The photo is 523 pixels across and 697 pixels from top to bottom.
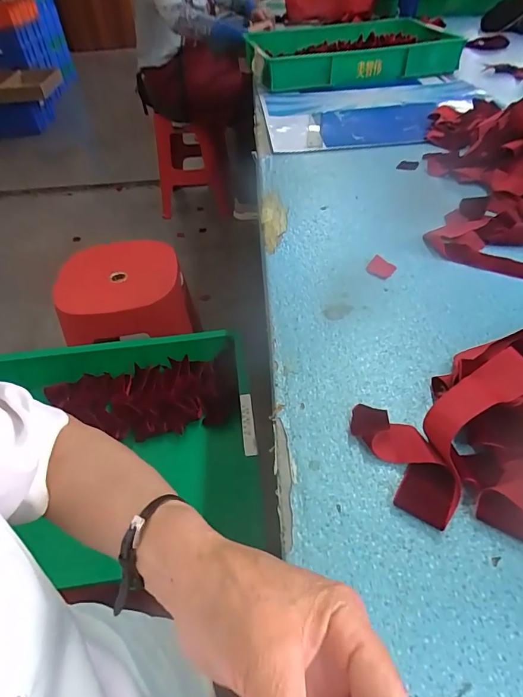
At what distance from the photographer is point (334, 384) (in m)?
0.406

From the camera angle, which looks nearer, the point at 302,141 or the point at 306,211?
the point at 306,211

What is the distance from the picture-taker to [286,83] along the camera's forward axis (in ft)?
3.573

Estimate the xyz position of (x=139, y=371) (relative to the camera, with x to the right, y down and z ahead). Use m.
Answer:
(-0.213, 0.041, 0.721)

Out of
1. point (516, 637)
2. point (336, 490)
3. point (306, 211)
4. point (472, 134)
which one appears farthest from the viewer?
point (472, 134)

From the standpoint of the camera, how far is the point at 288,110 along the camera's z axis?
101.8 centimetres

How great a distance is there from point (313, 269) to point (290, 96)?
2.413 feet

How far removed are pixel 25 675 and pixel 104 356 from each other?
0.552 m

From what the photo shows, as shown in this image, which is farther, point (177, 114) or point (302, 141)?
point (177, 114)

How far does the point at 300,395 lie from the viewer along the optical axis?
1.300 feet

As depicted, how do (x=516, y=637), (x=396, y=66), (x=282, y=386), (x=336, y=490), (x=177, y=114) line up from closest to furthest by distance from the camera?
1. (x=516, y=637)
2. (x=336, y=490)
3. (x=282, y=386)
4. (x=396, y=66)
5. (x=177, y=114)

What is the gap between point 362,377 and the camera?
41.0 centimetres

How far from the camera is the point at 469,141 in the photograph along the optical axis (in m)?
0.769

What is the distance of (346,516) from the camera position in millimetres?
315

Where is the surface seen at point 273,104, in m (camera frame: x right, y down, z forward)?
(0.029, -0.612, 1.034)

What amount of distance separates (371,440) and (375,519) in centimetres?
6.2

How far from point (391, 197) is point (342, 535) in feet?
1.784

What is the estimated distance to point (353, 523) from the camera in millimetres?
311

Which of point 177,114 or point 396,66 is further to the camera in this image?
point 177,114

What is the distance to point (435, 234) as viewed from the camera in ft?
1.894

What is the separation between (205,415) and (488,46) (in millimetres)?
1486

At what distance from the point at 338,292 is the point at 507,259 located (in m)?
0.231

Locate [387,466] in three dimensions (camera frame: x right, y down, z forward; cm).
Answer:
(10.4, 9.8, 34.1)
